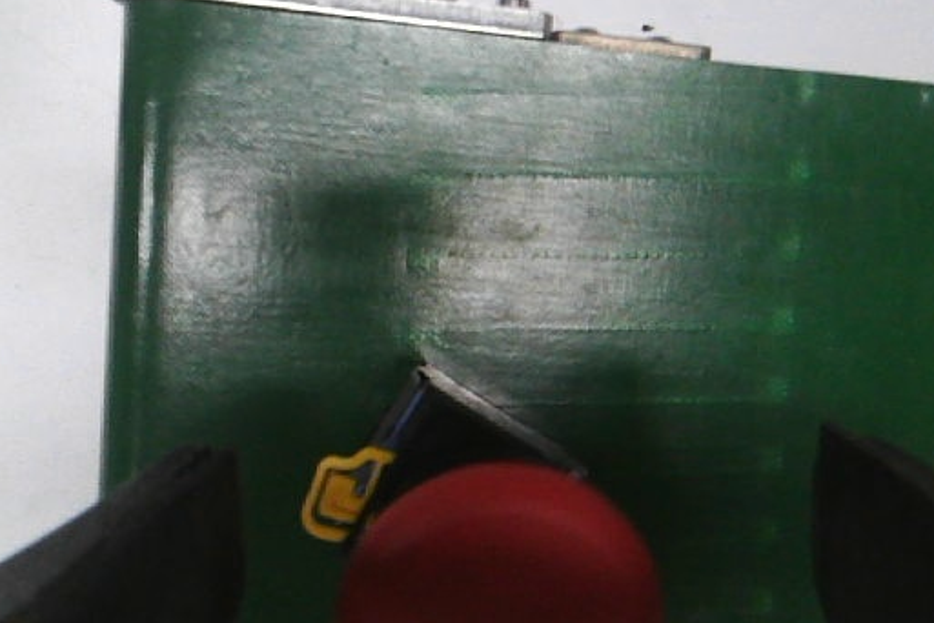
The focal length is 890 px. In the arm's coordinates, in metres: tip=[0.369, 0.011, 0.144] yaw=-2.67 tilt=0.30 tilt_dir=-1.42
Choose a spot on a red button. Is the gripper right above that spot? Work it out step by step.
Red button: at (501, 611)
Where the gripper would land: (515, 529)
Offset right in the image ≈ -0.002 m
Offset up in the image ≈ -0.010 m
Image right, in the arm's axes = (cos(yaw), sin(yaw)) = (cos(-2.67), sin(-2.67)) = (-0.891, -0.454)
Image up, in the arm's axes = (-sin(yaw), cos(yaw)) = (0.454, -0.891)
Move = offset right × image right + offset up × image up = -0.002 × (-0.891, -0.454) + (-0.010) × (0.454, -0.891) = (-0.003, 0.010) m
New position = tip + move = (0.369, 0.011) + (-0.003, 0.010) = (0.366, 0.021) m
Length of the move = √((-0.003)² + 0.010²) = 0.010 m
Lined up (within 0.02 m)? 0.010 < 0.02, so yes
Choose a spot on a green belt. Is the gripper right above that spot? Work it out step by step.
Green belt: at (578, 226)
Where the gripper would land: (515, 529)
Offset right in the image ≈ 0.016 m
Offset up in the image ≈ 0.043 m
Image right, in the arm's axes = (cos(yaw), sin(yaw)) = (cos(-2.67), sin(-2.67)) = (-0.891, -0.454)
Image up, in the arm's axes = (-sin(yaw), cos(yaw)) = (0.454, -0.891)
Move = offset right × image right + offset up × image up = 0.016 × (-0.891, -0.454) + 0.043 × (0.454, -0.891) = (0.005, -0.046) m
New position = tip + move = (0.369, 0.011) + (0.005, -0.046) = (0.374, -0.035) m
Length of the move = √(0.005² + (-0.046)²) = 0.046 m
Lined up (within 0.02 m)? 0.046 ≥ 0.02, so no
